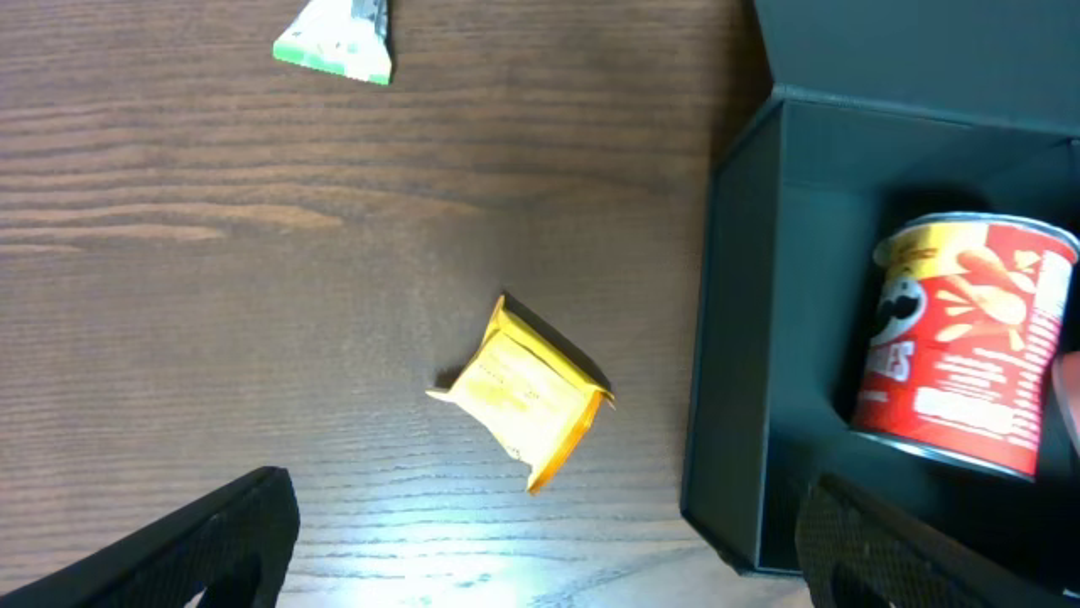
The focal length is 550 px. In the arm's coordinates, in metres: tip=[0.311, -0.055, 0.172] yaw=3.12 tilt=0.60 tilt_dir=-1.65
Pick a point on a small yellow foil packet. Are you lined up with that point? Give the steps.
Small yellow foil packet: at (523, 389)
Where the gripper would land if lowered vertically: (528, 429)
Gap right in the picture: about -0.003 m
Gap up in the picture: about 0.018 m
Picture right, in the arm's axes = (cos(yaw), sin(yaw)) = (cos(3.12), sin(3.12)) = (-1.000, 0.022)
Picture up, in the arm's axes = (-sin(yaw), cos(yaw)) = (-0.022, -1.000)
Move = gap right * picture right + gap up * picture up = -0.003 * (-1.000, 0.022) + 0.018 * (-0.022, -1.000) = (0.003, -0.018) m
Goal = tip + move = (0.311, -0.055) + (0.003, -0.018) = (0.314, -0.073) m
Length of the move = sqrt(0.003^2 + (-0.018)^2) = 0.018 m
Lined up (within 0.02 m)? 0.018 < 0.02, so yes
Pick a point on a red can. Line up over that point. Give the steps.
Red can: at (976, 264)
Where the gripper would land if lowered vertically: (528, 429)
Gap right in the picture: about 0.187 m
Gap up in the picture: about 0.071 m
Picture right, in the arm's axes = (cos(yaw), sin(yaw)) = (cos(3.12), sin(3.12)) = (-1.000, 0.022)
Picture up, in the arm's axes = (-sin(yaw), cos(yaw)) = (-0.022, -1.000)
Move = gap right * picture right + gap up * picture up = 0.187 * (-1.000, 0.022) + 0.071 * (-0.022, -1.000) = (-0.189, -0.067) m
Goal = tip + move = (0.311, -0.055) + (-0.189, -0.067) = (0.122, -0.122) m
Length of the move = sqrt((-0.189)^2 + (-0.067)^2) = 0.201 m
Lined up already (within 0.02 m)? 0.201 >= 0.02, so no
